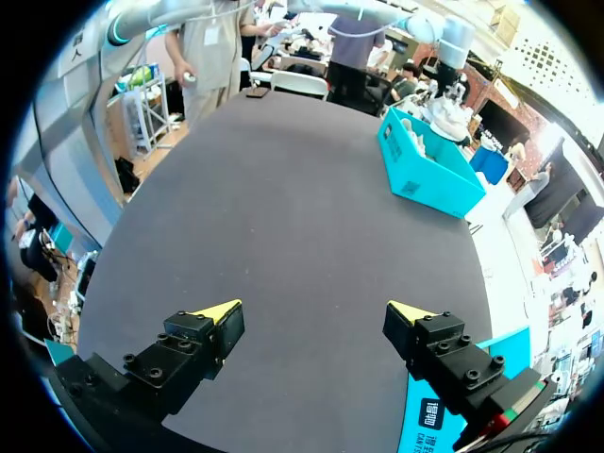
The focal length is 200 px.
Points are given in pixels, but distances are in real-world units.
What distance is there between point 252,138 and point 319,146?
20.1 centimetres

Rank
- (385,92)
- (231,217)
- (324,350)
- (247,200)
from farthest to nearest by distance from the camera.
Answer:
(385,92), (247,200), (231,217), (324,350)

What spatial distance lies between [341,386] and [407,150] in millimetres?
545

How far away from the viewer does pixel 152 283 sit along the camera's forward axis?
0.248 meters

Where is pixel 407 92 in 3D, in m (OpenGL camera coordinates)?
(1.250, 1.889, -1.990)

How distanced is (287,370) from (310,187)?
1.223 ft

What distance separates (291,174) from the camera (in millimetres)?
460

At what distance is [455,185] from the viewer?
0.442m

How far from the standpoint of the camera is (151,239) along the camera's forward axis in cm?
28.8

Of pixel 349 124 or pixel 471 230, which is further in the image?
pixel 471 230

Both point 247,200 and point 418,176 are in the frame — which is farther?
point 418,176

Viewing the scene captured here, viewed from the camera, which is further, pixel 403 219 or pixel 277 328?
pixel 403 219

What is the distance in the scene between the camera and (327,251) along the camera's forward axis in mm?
366

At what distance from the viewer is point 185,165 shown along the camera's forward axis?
405 mm

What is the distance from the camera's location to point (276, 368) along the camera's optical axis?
23.7 cm

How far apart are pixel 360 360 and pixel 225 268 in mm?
269

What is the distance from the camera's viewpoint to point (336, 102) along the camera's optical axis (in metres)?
1.533

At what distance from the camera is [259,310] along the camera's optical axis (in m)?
0.281

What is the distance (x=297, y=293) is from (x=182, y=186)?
345mm

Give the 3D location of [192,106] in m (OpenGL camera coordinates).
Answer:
(-0.622, 0.639, -0.712)

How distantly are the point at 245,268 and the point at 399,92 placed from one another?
9.317 ft

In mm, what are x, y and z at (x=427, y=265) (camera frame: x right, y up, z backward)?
(262, -77, -404)

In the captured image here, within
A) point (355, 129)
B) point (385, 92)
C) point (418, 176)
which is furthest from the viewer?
point (385, 92)
